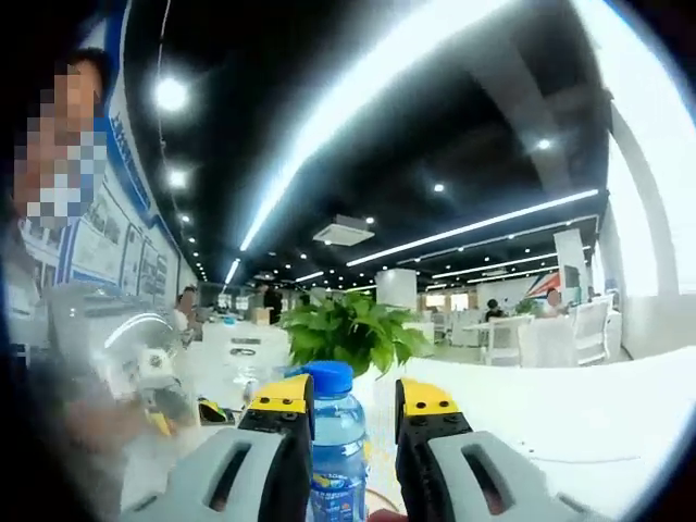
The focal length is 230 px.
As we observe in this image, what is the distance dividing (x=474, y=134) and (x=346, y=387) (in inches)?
110.14

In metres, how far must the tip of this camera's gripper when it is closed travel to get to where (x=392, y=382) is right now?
0.749

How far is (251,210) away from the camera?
11.322 feet

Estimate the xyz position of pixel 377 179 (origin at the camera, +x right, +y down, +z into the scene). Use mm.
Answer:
(286, -1193, 2966)

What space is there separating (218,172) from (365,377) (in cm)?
322.1

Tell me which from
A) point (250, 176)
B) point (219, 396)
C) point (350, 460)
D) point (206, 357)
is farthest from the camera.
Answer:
point (250, 176)

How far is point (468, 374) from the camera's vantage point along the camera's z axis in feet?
2.517

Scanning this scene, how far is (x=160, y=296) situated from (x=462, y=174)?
5702 mm

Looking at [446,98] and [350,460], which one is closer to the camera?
[350,460]

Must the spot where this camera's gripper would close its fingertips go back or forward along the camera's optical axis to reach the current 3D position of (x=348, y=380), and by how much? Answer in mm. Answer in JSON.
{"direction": "forward", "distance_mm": 31}

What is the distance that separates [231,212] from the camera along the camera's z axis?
3.462 meters

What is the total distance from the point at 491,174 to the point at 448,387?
2.971 m

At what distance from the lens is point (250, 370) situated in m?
0.827

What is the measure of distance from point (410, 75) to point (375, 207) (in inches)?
86.49

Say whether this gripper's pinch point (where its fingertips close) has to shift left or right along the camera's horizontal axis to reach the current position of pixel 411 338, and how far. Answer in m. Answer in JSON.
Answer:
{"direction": "right", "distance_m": 0.126}

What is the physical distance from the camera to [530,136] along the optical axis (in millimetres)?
1814

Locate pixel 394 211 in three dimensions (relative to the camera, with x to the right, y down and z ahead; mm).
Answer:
(602, -907, 3609)

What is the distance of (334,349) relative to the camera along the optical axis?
51.2 centimetres

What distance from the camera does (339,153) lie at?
2.521m

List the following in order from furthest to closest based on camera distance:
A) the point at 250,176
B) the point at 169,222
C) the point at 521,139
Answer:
the point at 169,222 → the point at 250,176 → the point at 521,139

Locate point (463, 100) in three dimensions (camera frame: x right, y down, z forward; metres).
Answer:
(1.061, -1.660, 1.654)

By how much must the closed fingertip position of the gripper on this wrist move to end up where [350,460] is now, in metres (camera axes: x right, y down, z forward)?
(-0.016, 0.092, 0.002)

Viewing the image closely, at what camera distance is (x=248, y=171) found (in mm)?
2620

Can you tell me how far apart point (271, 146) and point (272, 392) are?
9.174ft

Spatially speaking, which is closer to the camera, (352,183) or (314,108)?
(314,108)

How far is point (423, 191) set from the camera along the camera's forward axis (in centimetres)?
312.7

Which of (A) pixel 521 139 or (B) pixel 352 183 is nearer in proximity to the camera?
(A) pixel 521 139
